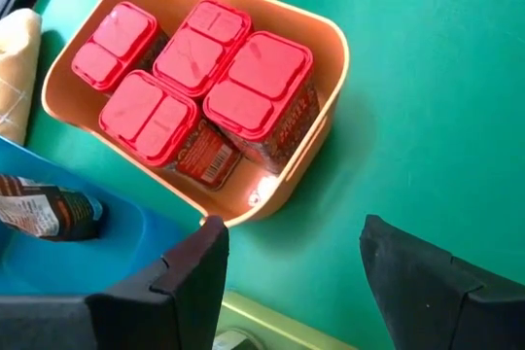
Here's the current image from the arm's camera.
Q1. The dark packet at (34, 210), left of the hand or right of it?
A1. Left.

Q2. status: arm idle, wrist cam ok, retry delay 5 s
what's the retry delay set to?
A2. 5 s

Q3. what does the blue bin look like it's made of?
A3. It looks like plastic.

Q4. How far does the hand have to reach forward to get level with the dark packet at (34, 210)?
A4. That'd be 4.5 inches.

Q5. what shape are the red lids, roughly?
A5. They're roughly rectangular with rounded corners.

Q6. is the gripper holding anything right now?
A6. No, there's nothing between the jaws.

